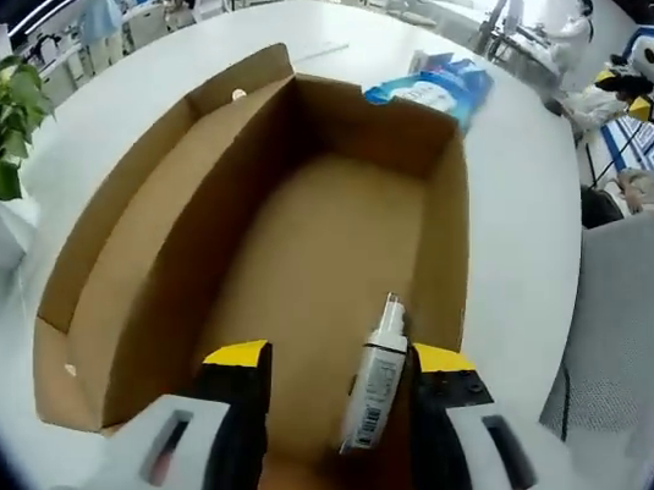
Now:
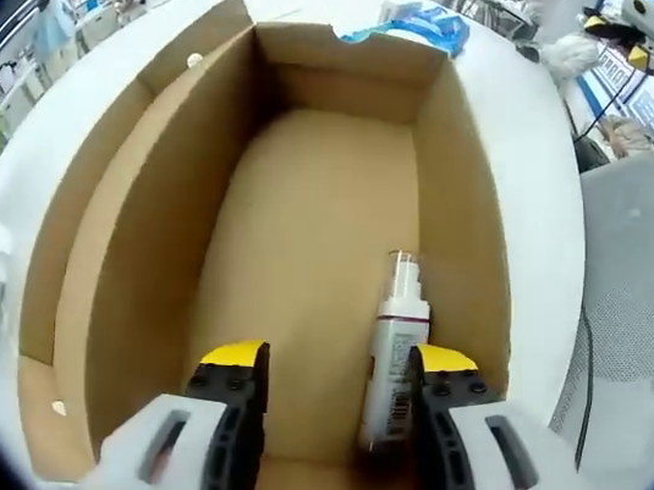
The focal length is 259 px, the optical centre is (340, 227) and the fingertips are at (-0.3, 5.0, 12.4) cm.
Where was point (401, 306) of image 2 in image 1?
[384, 338]
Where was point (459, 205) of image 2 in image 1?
[443, 263]
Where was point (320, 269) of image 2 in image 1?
[325, 297]
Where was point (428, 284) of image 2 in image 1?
[410, 323]
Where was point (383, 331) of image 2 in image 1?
[366, 356]
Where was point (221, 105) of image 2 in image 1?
[260, 145]
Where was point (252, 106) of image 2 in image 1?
[286, 144]
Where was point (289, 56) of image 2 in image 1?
[322, 106]
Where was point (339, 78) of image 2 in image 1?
[364, 130]
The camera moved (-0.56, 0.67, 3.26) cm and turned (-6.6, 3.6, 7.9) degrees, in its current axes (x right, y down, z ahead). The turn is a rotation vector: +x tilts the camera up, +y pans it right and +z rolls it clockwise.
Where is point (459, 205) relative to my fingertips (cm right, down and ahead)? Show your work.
Match in image 1: (443, 263)
Lens distortion: small
Corrected for the turn = (443, 263) rotated by (6.6, -3.6, -7.9) degrees = (426, 220)
Parallax in x = 426 - 459 = -33 px
Pixels from centre = 426 - 340 = 86 px
Depth = (focal length × move right - pixels from centre × move ahead) / parallax = (259 × (-0.56) - 86 × 3.26) / (-33) = (-145.04 - 280.36) / (-33) = -425.4 / (-33) = 12.9 cm
Right of the camera ≈ 6.4 cm
Down from the camera ≈ -1.2 cm
From the fingertips = (right, down, depth) - fingertips = (6.4, -1.2, 12.9) - (-0.3, 5.0, 12.4) = (6.7, -6.2, 0.5) cm
Between the fingers? no
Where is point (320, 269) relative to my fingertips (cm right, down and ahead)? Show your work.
Match in image 1: (325, 297)
Lens distortion: small
Corrected for the turn = (325, 297) rotated by (6.6, -3.6, -7.9) degrees = (317, 269)
Parallax in x = 317 - 320 = -3 px, too small to triangulate
Depth by eye ≈ 16.5 cm
Right of the camera = (x - centre x) × depth / focal length = (320 - 340) × 16.5 / 259 = -1.3 cm
Down from the camera = (y - centre y) × depth / focal length = (269 - 227) × 16.5 / 259 = 2.7 cm
From the fingertips = (right, down, depth) - fingertips = (-1.3, 2.7, 16.5) - (-0.3, 5.0, 12.4) = (-1.0, -2.3, 4.1) cm
Between the fingers? no
